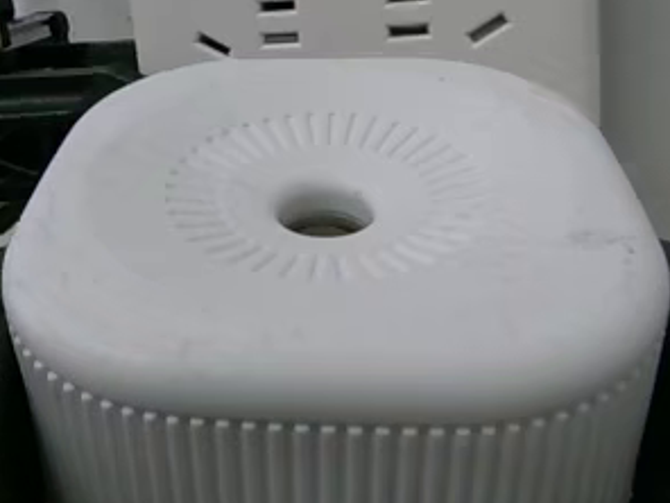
the spot at pixel (x=471, y=331) distance from lens: 6.7 cm
estimated 3D distance, the spot at pixel (x=213, y=501) to the spot at pixel (x=476, y=44): 12.1 cm
the spot at pixel (x=499, y=200) → the spot at pixel (x=263, y=445) length: 3.3 cm
the spot at pixel (x=428, y=166) depth estimate: 8.9 cm
the spot at pixel (x=476, y=44) distance from lens: 16.8 cm
